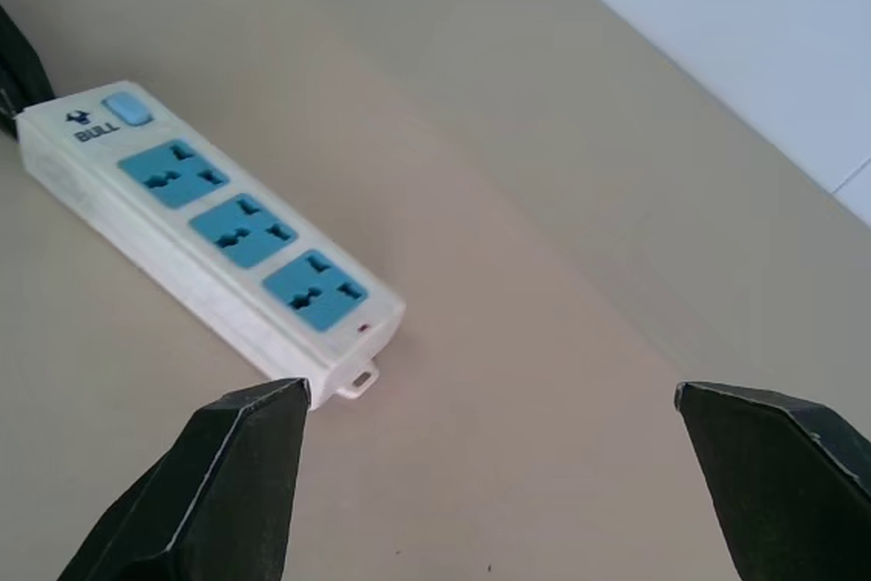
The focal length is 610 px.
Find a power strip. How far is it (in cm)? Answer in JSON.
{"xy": [204, 229], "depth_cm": 23.3}
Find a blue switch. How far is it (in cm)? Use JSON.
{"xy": [123, 103], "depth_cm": 25.3}
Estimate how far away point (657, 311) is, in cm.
37.2
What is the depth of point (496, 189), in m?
0.376
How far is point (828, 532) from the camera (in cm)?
6.7
